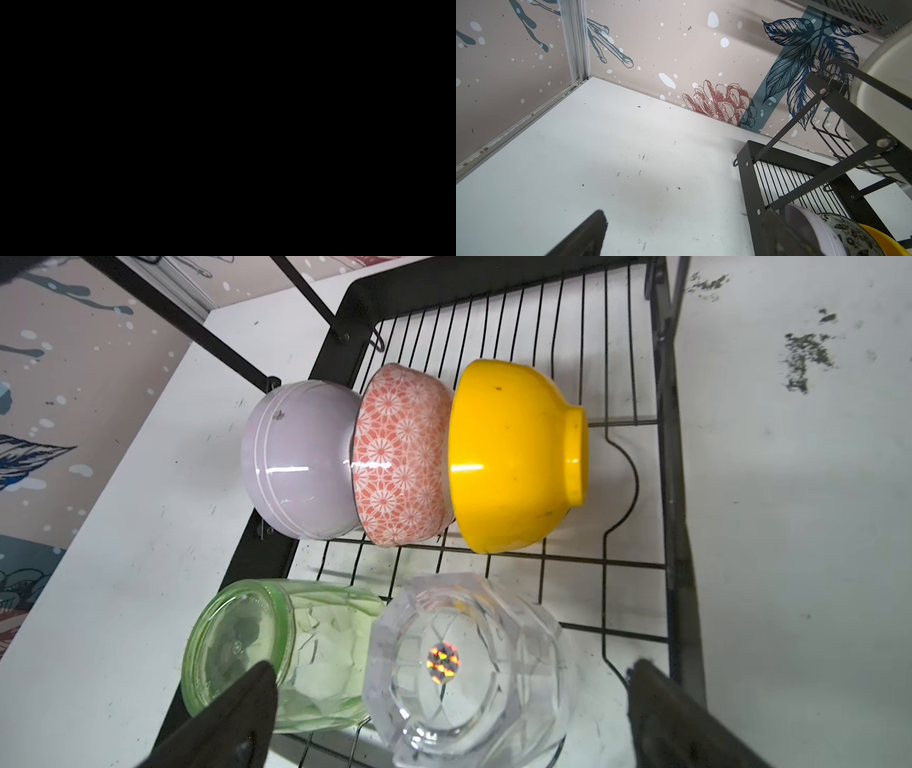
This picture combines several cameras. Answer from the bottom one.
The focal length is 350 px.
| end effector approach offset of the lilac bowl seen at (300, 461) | 140 mm. |
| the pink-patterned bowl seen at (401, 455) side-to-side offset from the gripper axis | 25 mm to the left. |
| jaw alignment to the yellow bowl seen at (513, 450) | 31 mm to the right, 22 mm up. |
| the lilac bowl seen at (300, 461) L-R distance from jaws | 93 mm to the left. |
